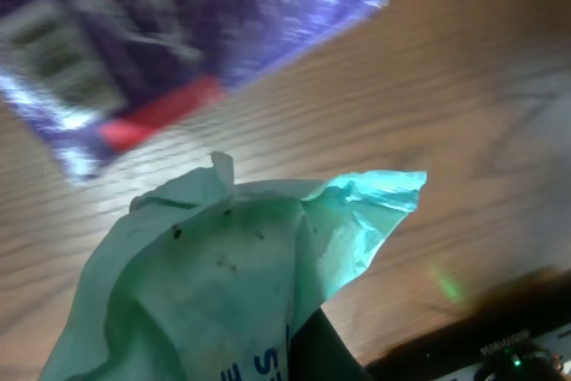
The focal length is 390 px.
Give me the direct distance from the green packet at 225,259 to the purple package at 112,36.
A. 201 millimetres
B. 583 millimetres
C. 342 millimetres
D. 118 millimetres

D

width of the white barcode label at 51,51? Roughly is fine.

25 millimetres

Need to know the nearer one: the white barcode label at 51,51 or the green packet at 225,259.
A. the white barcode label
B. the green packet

B

